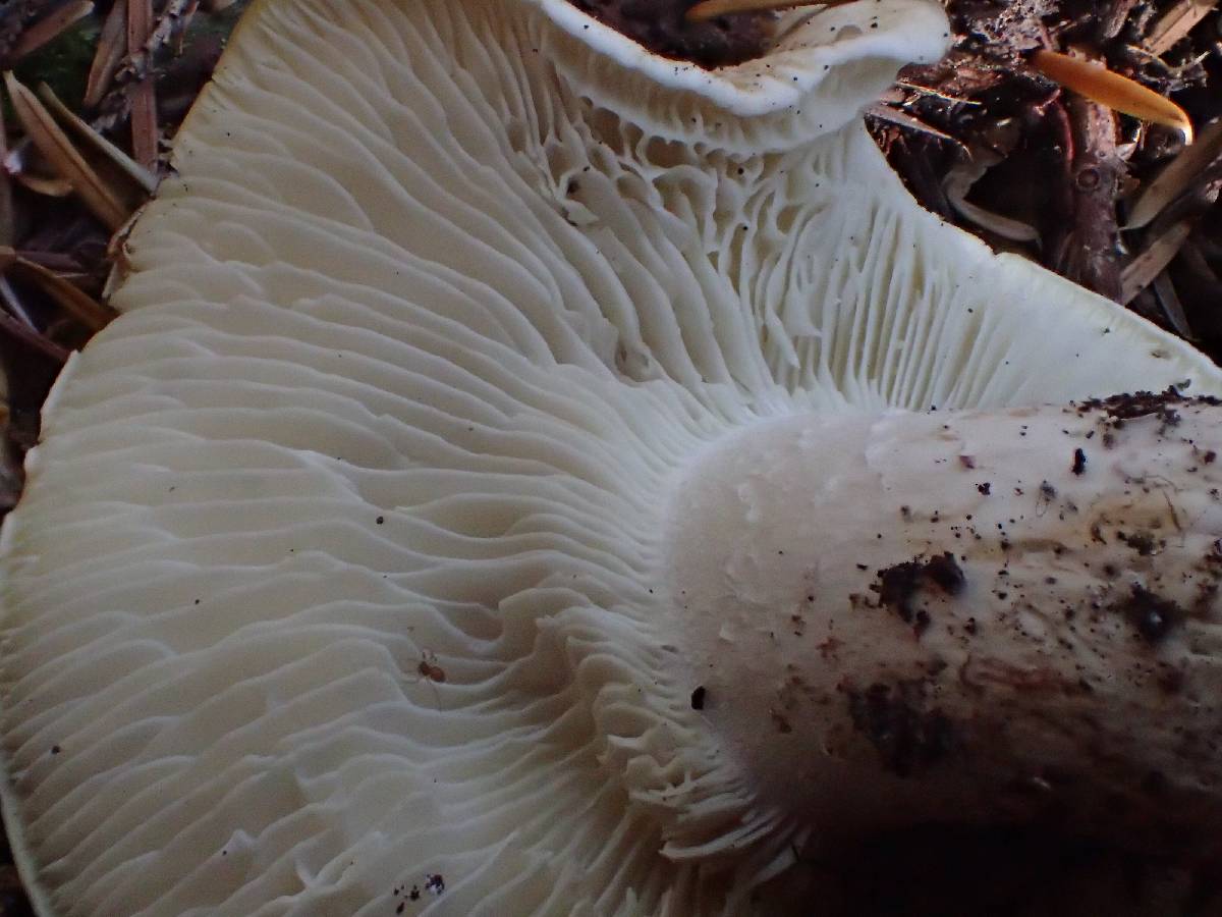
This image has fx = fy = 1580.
Q: how long is the orange pine needle @ x=1112, y=90
Give it in metres.
A: 0.02 metres
